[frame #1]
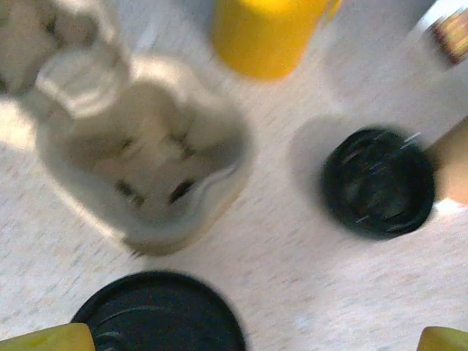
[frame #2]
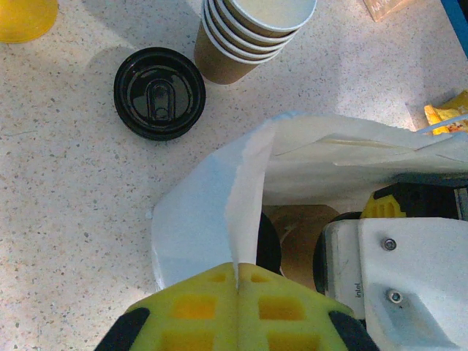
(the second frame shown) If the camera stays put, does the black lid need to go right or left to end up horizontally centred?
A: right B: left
A

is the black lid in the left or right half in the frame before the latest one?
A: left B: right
B

